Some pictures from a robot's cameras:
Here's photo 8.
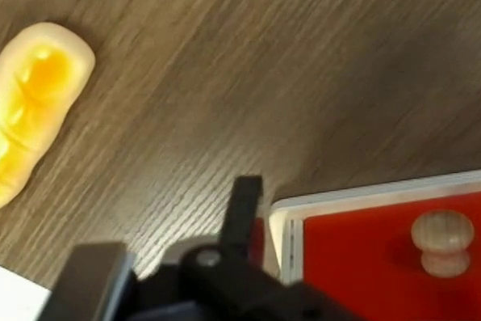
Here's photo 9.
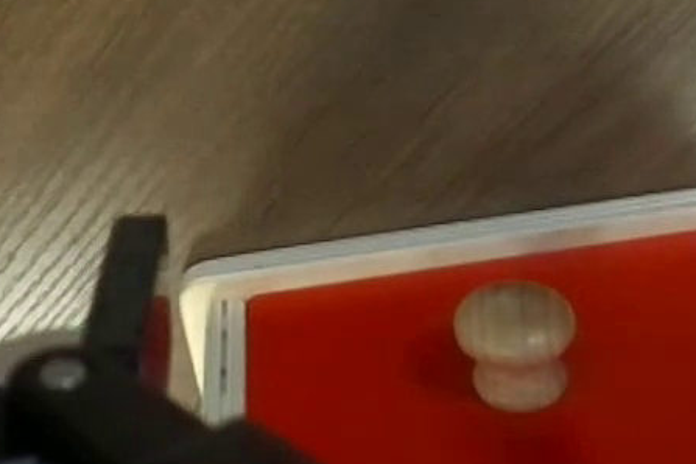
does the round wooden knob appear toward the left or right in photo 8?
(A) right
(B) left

A

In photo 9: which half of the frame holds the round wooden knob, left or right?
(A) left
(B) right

B

